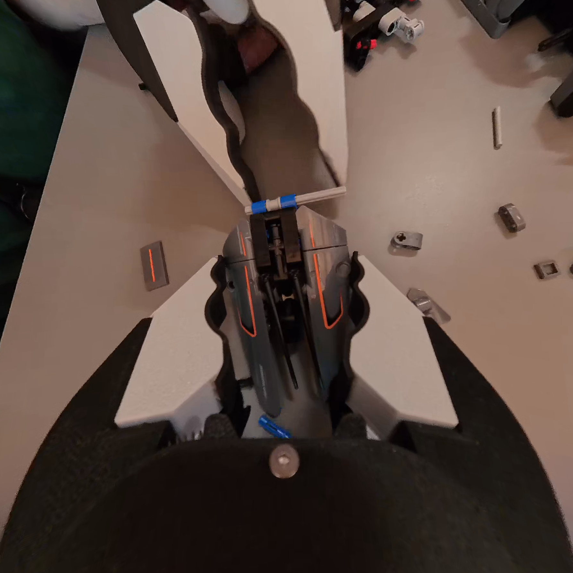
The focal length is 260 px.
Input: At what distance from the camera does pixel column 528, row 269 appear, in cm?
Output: 13.2 centimetres
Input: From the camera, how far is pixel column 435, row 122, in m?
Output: 0.154 metres
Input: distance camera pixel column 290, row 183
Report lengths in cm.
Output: 17.0 centimetres
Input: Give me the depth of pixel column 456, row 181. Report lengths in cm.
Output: 14.6 centimetres
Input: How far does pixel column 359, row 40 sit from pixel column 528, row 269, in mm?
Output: 170 millimetres
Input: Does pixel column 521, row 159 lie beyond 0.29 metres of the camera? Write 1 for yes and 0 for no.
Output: 0
